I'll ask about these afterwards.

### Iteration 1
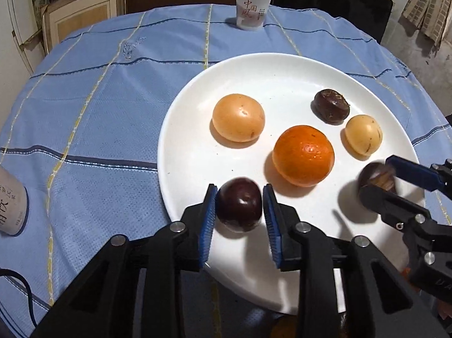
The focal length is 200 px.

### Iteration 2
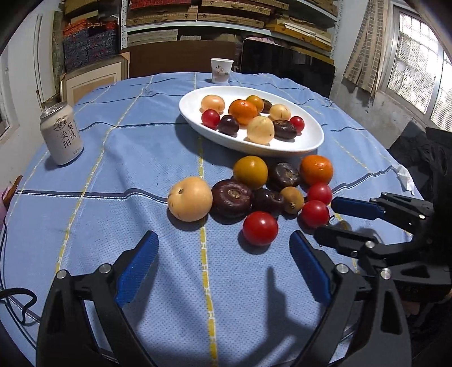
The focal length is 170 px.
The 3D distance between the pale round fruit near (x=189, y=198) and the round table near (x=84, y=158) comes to 20 cm.
